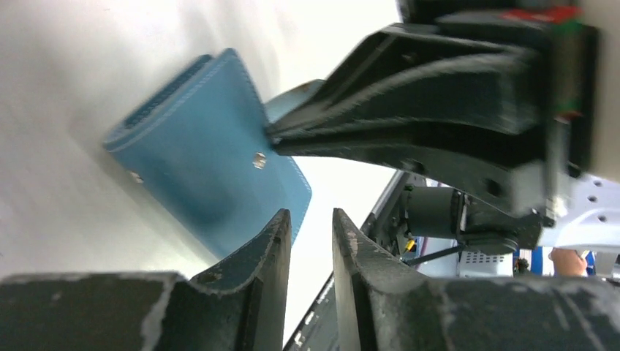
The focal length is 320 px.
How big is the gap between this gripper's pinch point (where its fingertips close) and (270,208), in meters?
0.032

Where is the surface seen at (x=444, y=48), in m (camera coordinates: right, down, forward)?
(0.047, -0.046, 0.113)

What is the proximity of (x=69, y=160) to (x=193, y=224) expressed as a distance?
0.051 metres

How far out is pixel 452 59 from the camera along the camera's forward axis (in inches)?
4.21

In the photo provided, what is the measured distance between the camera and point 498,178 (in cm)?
10.6

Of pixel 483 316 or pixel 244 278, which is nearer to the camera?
pixel 483 316

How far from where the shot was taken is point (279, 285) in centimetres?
10.4

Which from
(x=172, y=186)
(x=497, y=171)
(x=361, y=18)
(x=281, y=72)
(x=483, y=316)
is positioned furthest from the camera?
(x=361, y=18)

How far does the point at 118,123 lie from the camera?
0.419 ft

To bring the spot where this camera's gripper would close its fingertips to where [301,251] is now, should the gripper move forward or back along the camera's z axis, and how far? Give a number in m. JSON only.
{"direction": "forward", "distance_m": 0.082}

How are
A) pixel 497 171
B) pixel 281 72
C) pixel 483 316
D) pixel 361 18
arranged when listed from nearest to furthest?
1. pixel 483 316
2. pixel 497 171
3. pixel 281 72
4. pixel 361 18

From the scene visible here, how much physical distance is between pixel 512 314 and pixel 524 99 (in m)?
0.080

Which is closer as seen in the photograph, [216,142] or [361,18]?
[216,142]

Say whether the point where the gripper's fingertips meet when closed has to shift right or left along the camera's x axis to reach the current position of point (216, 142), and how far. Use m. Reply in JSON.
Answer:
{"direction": "left", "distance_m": 0.042}

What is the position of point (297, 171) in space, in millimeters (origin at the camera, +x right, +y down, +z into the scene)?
(-11, -3, 191)

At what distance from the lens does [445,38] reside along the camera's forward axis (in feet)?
0.370

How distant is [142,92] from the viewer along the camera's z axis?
5.34 inches

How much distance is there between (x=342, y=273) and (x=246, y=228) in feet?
0.252

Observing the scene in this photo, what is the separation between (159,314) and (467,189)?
117 millimetres

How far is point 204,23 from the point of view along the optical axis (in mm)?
163

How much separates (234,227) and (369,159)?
0.240 ft

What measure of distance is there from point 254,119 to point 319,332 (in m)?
0.178

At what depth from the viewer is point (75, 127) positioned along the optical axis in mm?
115

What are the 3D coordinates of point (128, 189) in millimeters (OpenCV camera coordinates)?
(-78, 5, 130)

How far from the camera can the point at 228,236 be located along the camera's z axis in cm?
15.3

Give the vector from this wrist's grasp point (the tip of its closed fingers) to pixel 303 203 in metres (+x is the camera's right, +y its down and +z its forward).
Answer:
(-0.006, -0.002, 0.047)

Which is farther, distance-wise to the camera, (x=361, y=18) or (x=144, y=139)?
(x=361, y=18)
